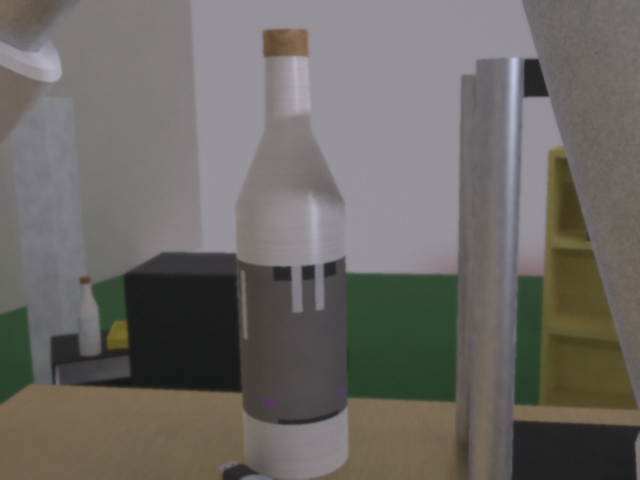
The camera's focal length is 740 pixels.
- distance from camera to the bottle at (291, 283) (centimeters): 48.1
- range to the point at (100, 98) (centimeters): 484.1
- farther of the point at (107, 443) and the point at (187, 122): point at (187, 122)
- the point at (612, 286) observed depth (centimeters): 15.5
